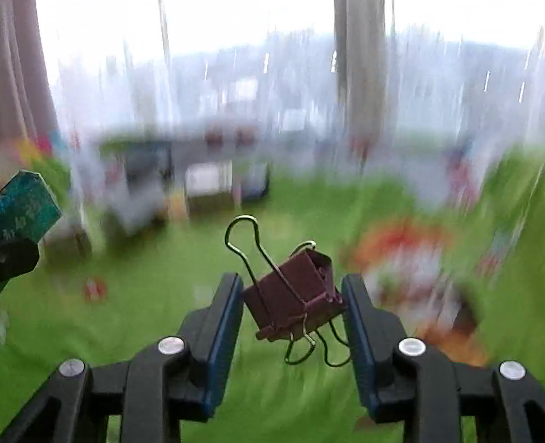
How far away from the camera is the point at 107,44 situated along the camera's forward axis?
59.7 centimetres

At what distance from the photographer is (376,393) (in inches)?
2.77

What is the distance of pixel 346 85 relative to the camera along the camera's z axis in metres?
0.548

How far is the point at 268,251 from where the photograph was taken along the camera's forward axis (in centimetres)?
39.4

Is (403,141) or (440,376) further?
(403,141)

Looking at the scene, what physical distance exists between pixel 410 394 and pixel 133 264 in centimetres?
37.5

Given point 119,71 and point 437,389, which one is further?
point 119,71

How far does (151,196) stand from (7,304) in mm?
243

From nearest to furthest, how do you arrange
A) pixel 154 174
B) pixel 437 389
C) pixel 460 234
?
pixel 437 389, pixel 460 234, pixel 154 174

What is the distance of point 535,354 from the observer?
0.688 feet

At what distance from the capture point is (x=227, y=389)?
0.238 meters

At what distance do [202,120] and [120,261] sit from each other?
35.0 centimetres

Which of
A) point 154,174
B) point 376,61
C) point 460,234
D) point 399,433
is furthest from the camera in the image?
point 154,174

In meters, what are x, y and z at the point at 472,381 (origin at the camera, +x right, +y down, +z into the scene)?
(0.048, 0.041, 0.067)

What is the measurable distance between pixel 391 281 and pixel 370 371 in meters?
0.273

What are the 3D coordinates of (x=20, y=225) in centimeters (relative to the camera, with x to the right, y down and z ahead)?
(-12.8, 0.5, 14.0)

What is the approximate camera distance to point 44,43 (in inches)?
21.86

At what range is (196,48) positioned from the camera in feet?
1.856

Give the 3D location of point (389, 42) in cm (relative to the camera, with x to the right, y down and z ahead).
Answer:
(18.7, -28.5, 47.4)

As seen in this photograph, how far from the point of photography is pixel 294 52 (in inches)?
21.35

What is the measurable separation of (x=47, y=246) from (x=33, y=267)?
0.283 metres

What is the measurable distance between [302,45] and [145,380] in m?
0.578

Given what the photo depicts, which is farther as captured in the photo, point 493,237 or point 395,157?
point 395,157
